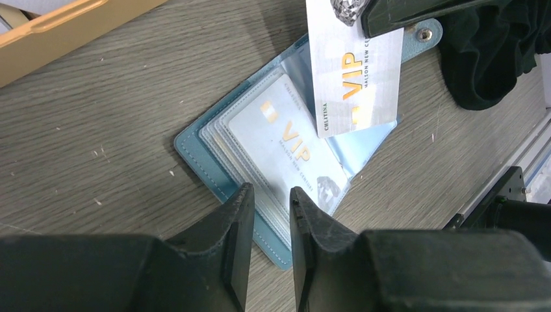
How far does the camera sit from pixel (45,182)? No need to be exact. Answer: 116mm
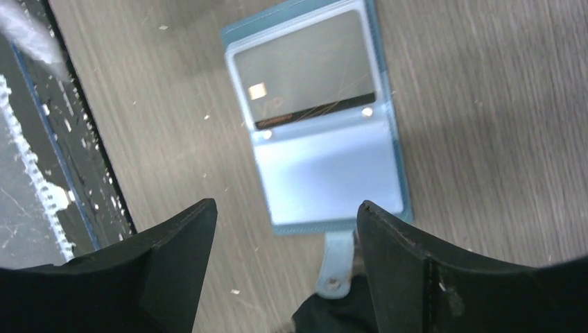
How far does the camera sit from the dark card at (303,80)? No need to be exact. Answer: 190mm
